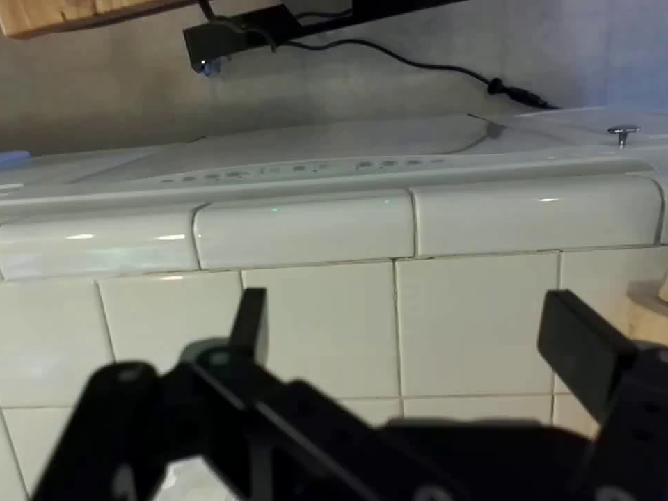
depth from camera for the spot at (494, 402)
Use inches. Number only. 15.5
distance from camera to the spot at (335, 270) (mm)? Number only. 368
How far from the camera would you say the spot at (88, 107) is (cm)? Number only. 75.9
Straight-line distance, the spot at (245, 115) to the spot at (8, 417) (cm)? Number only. 49.8
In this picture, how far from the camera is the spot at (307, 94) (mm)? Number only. 741
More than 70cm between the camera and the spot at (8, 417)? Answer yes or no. No.
